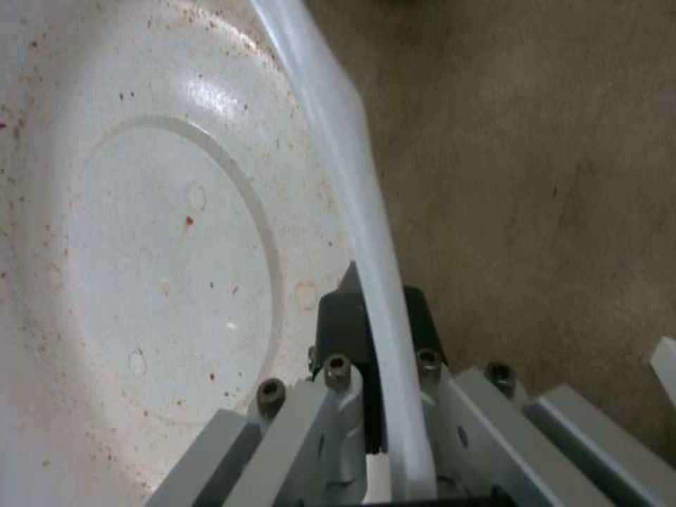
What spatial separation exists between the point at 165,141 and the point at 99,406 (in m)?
0.108

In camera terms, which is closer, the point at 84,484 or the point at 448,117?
the point at 84,484

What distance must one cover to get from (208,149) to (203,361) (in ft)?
0.248

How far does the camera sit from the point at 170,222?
16.0cm

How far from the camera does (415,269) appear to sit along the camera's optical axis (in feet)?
2.657

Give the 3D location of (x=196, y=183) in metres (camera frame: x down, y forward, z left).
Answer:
(-0.026, 0.156, 0.065)

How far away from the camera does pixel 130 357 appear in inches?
6.77

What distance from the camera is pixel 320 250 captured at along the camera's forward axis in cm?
15.3

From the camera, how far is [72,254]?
16.8 centimetres

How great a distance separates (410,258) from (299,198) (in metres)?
0.684

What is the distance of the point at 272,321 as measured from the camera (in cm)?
16.0

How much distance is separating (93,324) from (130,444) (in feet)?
0.164

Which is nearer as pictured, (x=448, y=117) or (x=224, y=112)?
(x=224, y=112)

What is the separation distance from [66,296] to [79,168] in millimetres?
49

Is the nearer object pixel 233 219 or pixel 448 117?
pixel 233 219

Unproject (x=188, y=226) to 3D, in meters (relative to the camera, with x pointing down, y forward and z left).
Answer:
(-0.011, 0.160, 0.070)

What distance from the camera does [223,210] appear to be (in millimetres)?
157

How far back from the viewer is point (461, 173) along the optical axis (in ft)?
2.352

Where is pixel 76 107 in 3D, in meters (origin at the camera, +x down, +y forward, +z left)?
(-0.053, 0.159, 0.123)

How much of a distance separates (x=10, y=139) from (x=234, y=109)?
0.340 feet

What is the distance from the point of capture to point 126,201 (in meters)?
0.162
